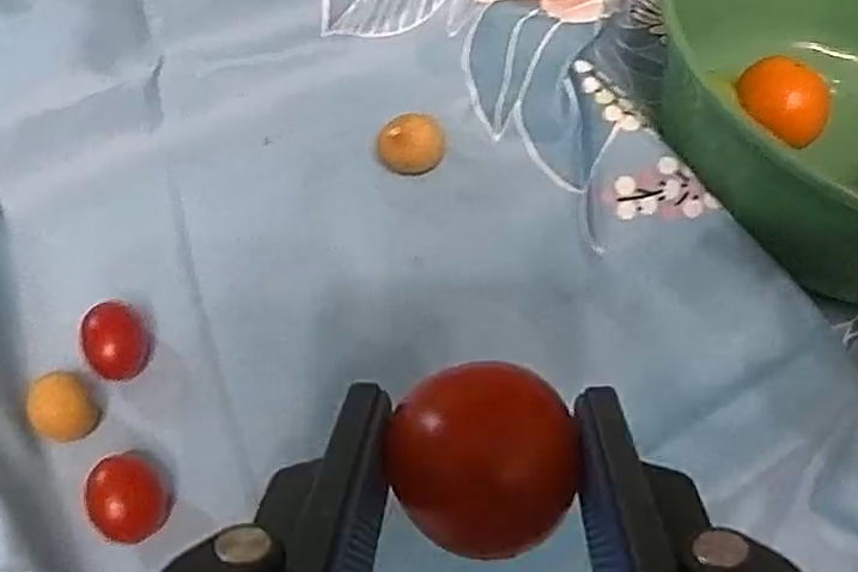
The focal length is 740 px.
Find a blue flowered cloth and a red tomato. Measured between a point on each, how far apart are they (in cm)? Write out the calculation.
Blue flowered cloth: pixel (93, 32), depth ≈ 31.1 cm
Red tomato: pixel (479, 448), depth ≈ 10.2 cm
Gap across the image ≈ 22.8 cm
Depth gap = 31.1 − 10.2 = 20.9 cm
Total distance = √(gap across the image² + depth gap²) = √(22.8² + 20.9²) = 30.9 cm
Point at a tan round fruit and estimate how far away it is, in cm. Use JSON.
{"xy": [60, 405], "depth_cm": 21.6}
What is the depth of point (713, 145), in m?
0.26
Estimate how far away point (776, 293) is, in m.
0.25
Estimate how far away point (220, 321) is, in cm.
26.4
